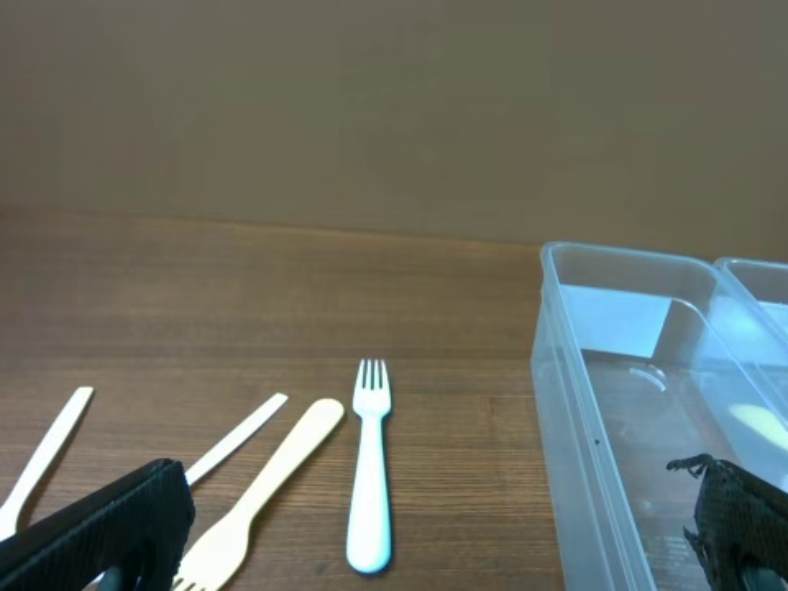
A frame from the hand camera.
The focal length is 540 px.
Only counting the approach direction, the white fork located at (370, 501) is forward of the fingertip plane by 5.6in.
In its own frame, the gripper should go toward the white fork located at (370, 501) by 1.6in left and 6.2in down.
